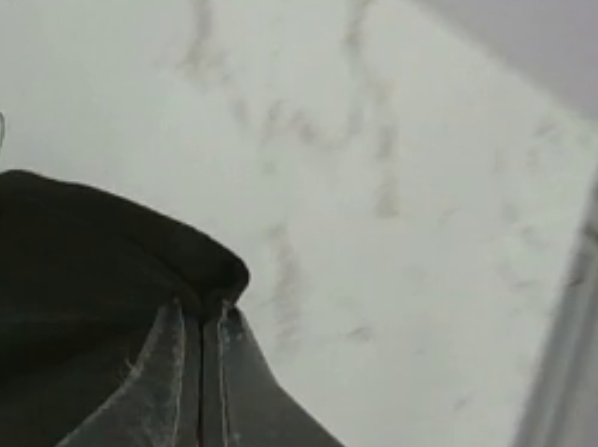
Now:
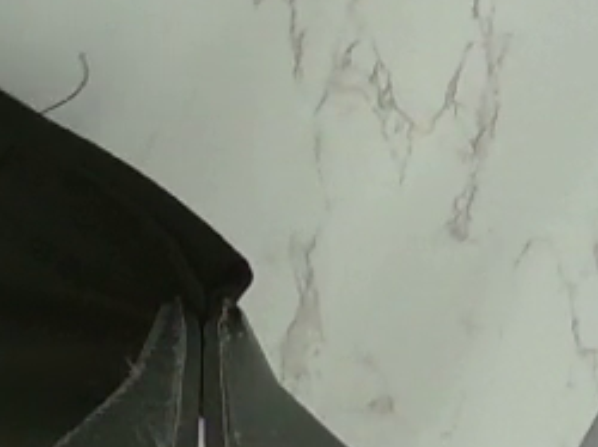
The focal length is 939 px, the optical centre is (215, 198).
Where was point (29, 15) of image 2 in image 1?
[73, 120]
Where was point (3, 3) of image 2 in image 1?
[57, 117]
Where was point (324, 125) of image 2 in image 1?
[268, 155]
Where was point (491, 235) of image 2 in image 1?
[413, 210]
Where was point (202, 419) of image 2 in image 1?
on the gripper
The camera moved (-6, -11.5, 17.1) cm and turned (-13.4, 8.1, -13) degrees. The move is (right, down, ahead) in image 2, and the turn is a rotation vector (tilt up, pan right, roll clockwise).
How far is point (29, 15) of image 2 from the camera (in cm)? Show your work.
Match in image 1: (73, 120)
Lens distortion: small
Without the rotation = (73, 120) rotated by (13.4, -8.1, 13) degrees = (-28, -164)
Disparity in y = -164 - 15 = -179 px
Pixels from centre = -164 - 198 = -362 px
Depth = (focal length * move down - pixels from centre * move ahead) / disparity = (939 * (-11.5) - (-362) * 17.1) / (-179) = (-10798.5 - (-6190.2)) / (-179) = -4608.3 / (-179) = 25.7 cm
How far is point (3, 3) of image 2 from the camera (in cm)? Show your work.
Match in image 1: (57, 117)
Lens distortion: small
Without the rotation = (57, 117) rotated by (13.4, -8.1, 13) degrees = (-45, -172)
Disparity in y = -172 - 3 = -175 px
Pixels from centre = -172 - 198 = -370 px
Depth = (focal length * move down - pixels from centre * move ahead) / disparity = (939 * (-11.5) - (-370) * 17.1) / (-175) = (-10798.5 - (-6327)) / (-175) = -4471.5 / (-175) = 25.6 cm
